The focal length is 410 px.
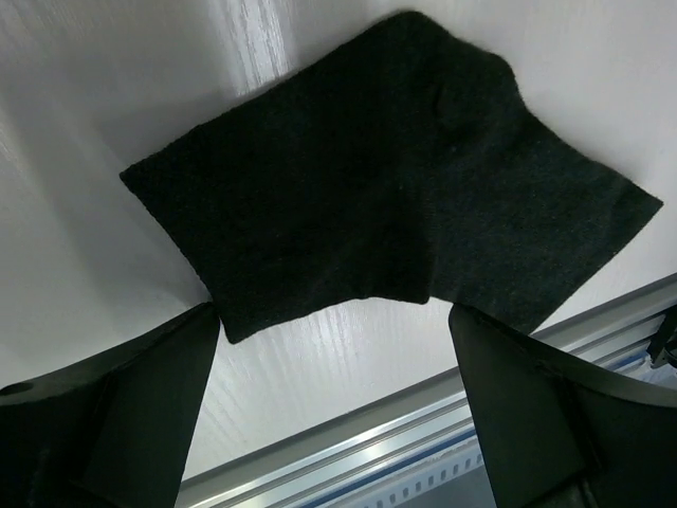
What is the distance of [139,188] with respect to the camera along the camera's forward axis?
114 mm

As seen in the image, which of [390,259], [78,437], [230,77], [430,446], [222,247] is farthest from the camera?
[430,446]

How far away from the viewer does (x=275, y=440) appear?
0.712ft

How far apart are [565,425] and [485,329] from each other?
42 millimetres

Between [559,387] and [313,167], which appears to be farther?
[313,167]

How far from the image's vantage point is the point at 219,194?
0.12 meters

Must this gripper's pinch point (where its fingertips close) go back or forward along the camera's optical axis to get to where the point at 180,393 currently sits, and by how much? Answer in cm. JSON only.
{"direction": "back", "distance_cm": 3.7}

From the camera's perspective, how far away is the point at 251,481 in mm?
224

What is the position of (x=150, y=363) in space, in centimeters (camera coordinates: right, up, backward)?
(-4.3, -2.4, -9.4)

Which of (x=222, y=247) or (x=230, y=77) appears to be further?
(x=222, y=247)

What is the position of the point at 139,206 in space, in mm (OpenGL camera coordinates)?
(-59, 15, -120)

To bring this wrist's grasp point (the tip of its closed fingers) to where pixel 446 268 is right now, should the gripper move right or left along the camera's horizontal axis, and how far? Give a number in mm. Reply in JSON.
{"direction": "right", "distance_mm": 46}

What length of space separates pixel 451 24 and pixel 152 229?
108mm

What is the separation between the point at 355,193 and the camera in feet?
0.45

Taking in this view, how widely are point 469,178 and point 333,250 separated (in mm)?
56

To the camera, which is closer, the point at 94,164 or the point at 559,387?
the point at 559,387

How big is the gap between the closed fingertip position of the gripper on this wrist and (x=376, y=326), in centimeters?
4.7

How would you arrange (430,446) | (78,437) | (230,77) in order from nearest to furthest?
(78,437)
(230,77)
(430,446)

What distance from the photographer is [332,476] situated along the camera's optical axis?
255 mm

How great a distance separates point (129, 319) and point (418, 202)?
108mm

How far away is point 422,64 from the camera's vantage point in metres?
0.12

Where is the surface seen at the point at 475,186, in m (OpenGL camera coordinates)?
(0.050, 0.026, -0.152)

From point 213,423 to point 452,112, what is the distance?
167 mm

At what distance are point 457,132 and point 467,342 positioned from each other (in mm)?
68

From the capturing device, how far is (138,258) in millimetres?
129

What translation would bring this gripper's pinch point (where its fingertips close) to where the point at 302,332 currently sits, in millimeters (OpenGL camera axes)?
(-14, -13, -27)

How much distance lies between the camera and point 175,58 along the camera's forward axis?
3.98 inches
